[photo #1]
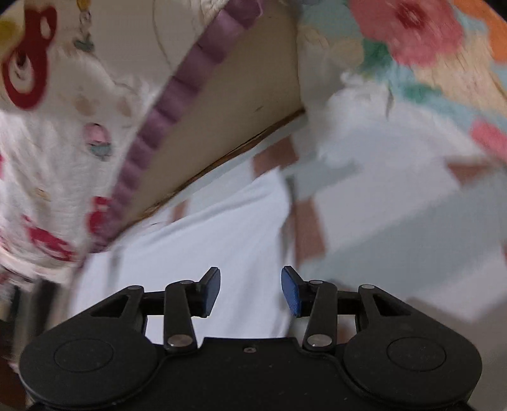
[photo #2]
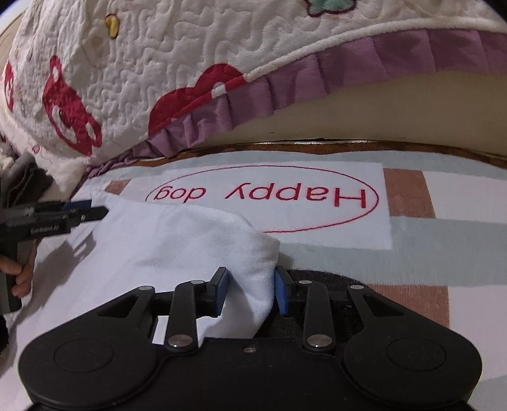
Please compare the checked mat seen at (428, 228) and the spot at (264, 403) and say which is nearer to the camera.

The spot at (264, 403).

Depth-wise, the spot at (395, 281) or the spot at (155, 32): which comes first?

The spot at (395, 281).

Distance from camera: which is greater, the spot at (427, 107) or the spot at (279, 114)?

The spot at (279, 114).

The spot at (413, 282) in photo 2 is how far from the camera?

0.13 meters.

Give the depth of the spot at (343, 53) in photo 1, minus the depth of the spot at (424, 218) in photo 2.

0.09 meters.

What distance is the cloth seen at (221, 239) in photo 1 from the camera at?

0.31 meters.

